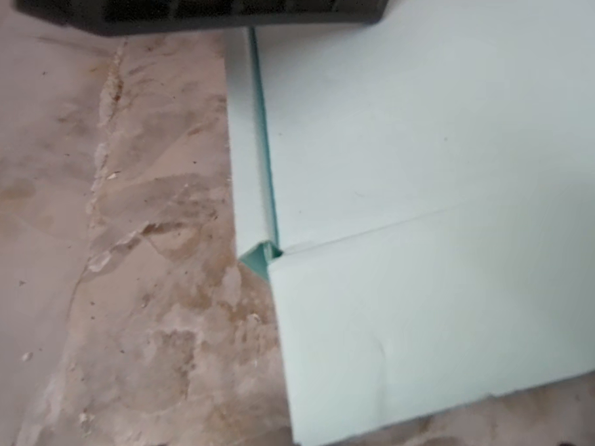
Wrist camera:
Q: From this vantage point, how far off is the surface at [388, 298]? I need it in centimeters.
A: 9.6 centimeters
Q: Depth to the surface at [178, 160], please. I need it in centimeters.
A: 18.7 centimeters
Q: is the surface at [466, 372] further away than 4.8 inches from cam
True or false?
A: False
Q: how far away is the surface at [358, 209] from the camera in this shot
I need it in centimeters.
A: 10.7 centimeters
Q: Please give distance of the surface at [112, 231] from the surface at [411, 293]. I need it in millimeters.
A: 127 millimeters
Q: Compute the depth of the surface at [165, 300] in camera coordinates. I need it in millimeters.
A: 160 millimeters
